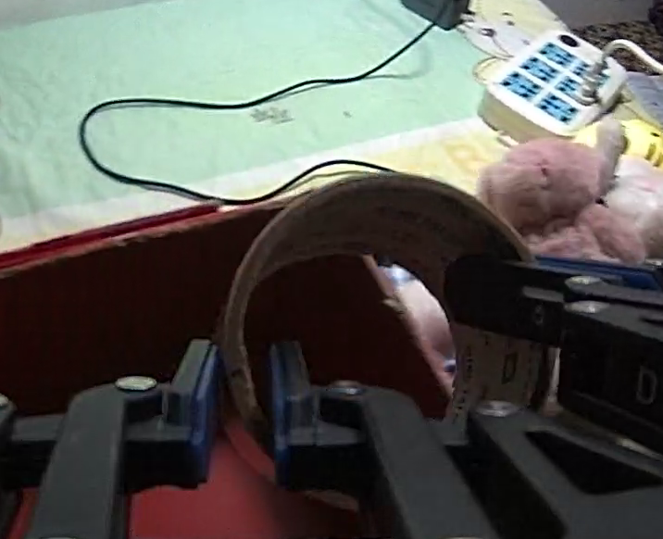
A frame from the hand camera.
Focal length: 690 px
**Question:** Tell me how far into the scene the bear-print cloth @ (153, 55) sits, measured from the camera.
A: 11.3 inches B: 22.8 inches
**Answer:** B

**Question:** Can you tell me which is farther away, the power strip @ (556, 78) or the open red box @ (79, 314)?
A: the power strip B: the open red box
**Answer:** A

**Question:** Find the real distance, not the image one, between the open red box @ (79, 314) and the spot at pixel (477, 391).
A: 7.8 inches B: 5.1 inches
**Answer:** A

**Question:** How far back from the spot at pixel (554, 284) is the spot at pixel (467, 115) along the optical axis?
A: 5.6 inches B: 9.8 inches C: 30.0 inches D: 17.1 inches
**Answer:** D

